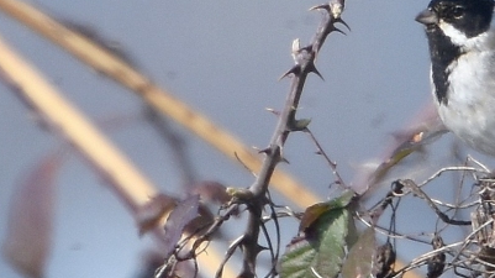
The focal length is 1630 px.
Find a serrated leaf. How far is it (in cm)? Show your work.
Pixel: (33, 219)
Edges: (22, 276), (46, 156)
Size in the image = √((46 - 22)² + (276 - 156)²) = 122 px
Physical size ≈ 5.8 cm
Depth = focal length × physical size / size in the image = 1630 × 5.8 / 122 = 77.5 cm
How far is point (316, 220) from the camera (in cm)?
65.7
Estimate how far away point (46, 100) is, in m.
0.741
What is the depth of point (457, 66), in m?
1.134
